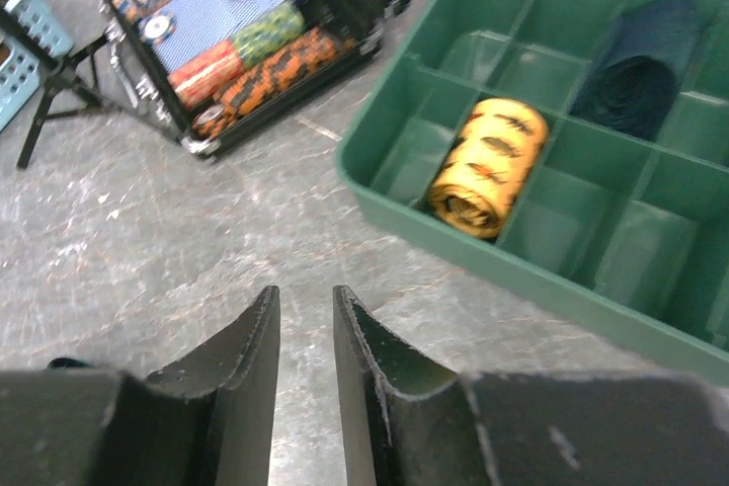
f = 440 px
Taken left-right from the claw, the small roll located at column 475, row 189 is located 4.2 in to the right.
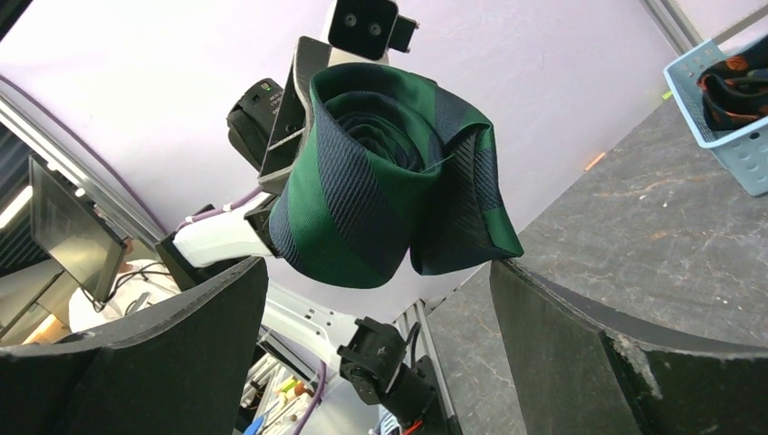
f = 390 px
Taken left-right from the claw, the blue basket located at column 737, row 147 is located 13.8 in to the right.
